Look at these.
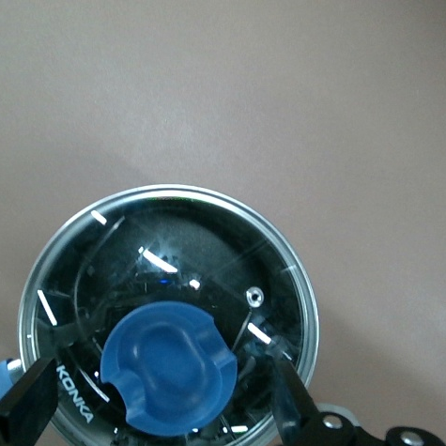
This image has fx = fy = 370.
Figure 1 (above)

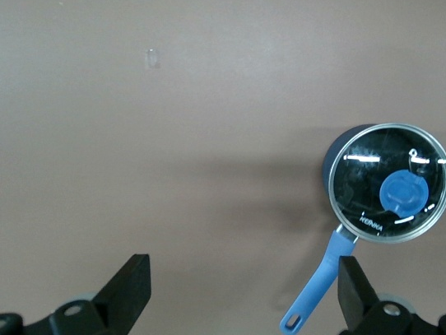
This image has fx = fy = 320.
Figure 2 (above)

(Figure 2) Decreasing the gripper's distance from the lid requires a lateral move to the right.
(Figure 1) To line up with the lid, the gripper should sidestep left.
